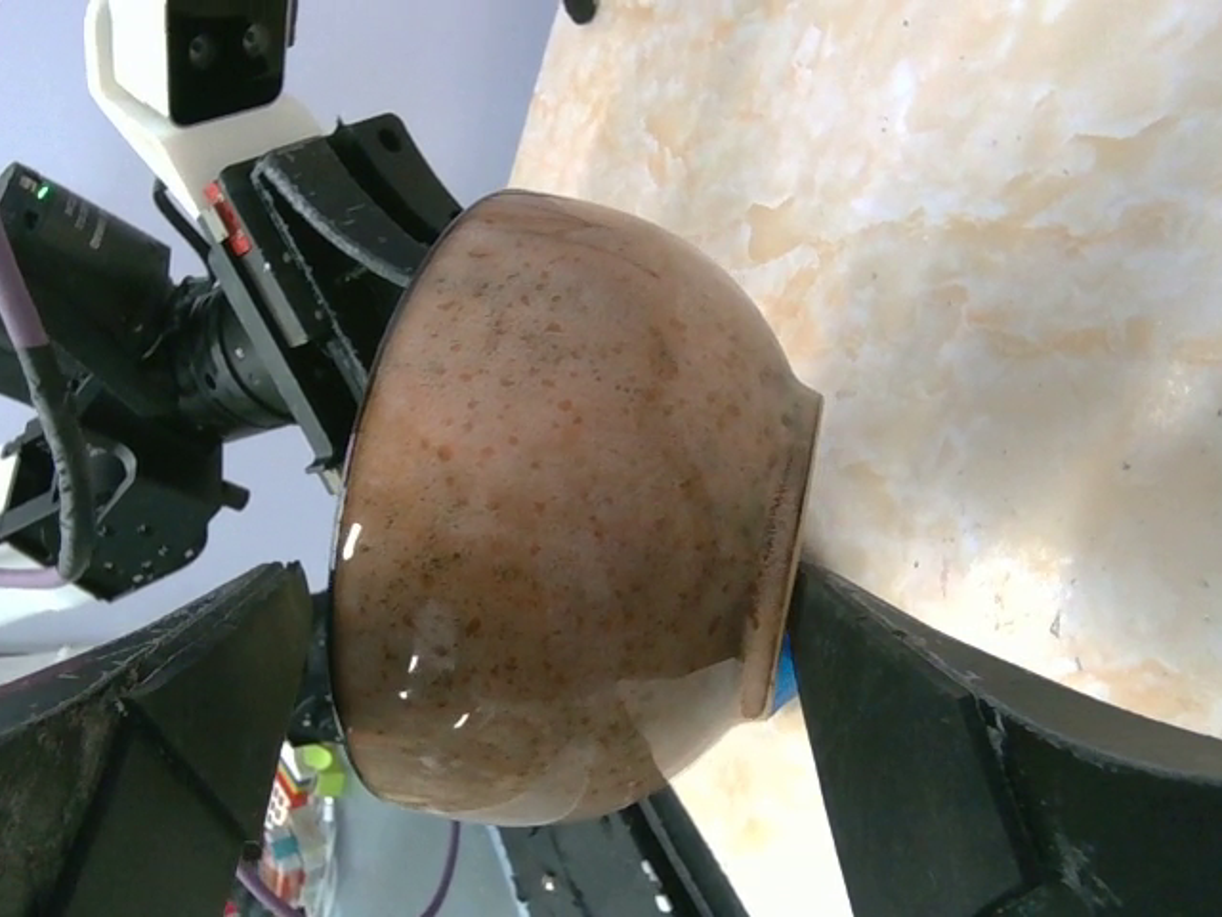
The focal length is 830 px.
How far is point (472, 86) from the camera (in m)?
0.642
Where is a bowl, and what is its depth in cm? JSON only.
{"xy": [569, 516], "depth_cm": 11.9}
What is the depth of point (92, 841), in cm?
8.0
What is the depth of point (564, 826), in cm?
46.1
